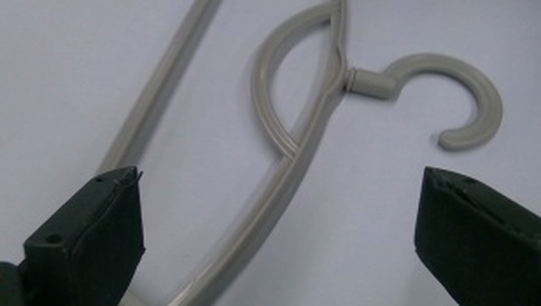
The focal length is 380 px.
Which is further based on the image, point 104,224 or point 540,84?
point 540,84

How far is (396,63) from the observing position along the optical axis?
8.85 inches

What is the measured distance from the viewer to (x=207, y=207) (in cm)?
18.2

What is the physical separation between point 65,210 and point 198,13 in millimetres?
211

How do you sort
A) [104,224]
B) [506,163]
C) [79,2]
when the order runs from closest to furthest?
[104,224]
[506,163]
[79,2]

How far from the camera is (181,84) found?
224 mm

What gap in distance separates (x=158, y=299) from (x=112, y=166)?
7.2 cm

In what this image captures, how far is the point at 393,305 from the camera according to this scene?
158 millimetres

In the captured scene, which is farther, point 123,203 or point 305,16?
point 305,16

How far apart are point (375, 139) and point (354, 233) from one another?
54 millimetres

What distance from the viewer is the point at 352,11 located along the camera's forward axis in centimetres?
25.7

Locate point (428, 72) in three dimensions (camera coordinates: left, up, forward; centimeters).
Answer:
(-8.9, 4.6, 22.6)

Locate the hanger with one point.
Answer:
[168, 70]

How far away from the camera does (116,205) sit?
0.078m

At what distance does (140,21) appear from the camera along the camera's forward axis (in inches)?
10.01

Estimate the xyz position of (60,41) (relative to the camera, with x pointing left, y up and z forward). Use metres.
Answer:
(0.142, 0.076, 0.245)

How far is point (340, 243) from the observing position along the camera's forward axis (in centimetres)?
17.2

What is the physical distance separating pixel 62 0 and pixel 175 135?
0.158 meters
